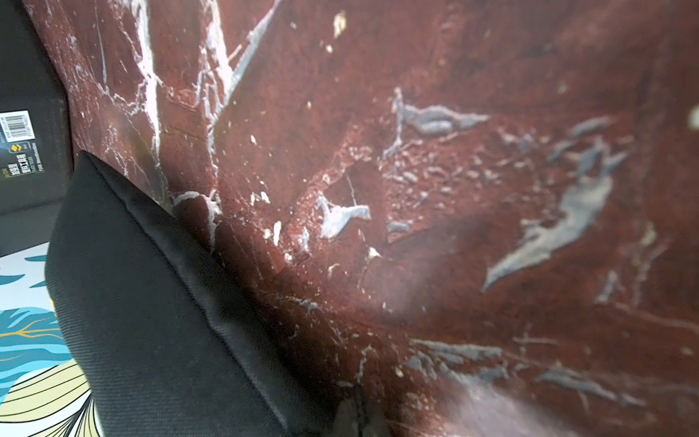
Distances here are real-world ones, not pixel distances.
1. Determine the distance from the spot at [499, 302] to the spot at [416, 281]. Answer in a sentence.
The direct distance between the spot at [499, 302] and the spot at [416, 281] works out to 2.3 cm.
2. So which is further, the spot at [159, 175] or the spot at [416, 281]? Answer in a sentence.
Of the spot at [159, 175] and the spot at [416, 281], the more distant from the viewpoint is the spot at [159, 175].
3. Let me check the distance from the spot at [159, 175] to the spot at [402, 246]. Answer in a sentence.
The actual distance between the spot at [159, 175] and the spot at [402, 246] is close to 18.3 cm.
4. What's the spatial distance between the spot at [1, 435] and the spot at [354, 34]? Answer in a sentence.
The estimated distance from the spot at [354, 34] to the spot at [1, 435] is 77.6 cm.
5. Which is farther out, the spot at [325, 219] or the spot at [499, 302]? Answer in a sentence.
Between the spot at [325, 219] and the spot at [499, 302], the object deeper in the scene is the spot at [325, 219].
